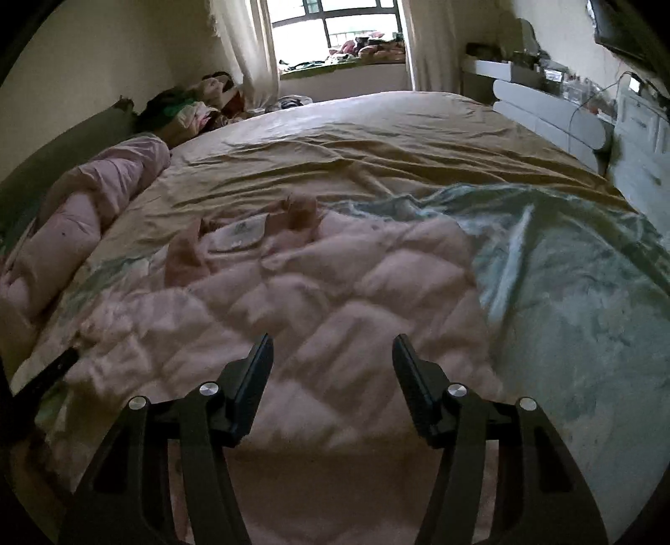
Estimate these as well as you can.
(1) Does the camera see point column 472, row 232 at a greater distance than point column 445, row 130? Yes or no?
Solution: no
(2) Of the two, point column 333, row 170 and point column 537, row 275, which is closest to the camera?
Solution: point column 537, row 275
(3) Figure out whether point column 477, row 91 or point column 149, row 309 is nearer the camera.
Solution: point column 149, row 309
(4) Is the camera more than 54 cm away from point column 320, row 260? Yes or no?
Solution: no
